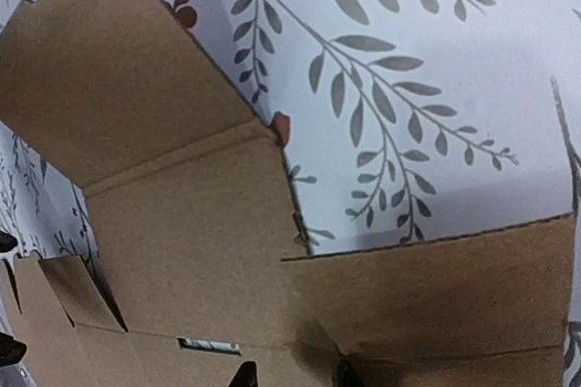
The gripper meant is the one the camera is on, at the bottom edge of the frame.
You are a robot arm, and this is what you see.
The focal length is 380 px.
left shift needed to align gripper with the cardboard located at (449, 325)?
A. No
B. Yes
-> A
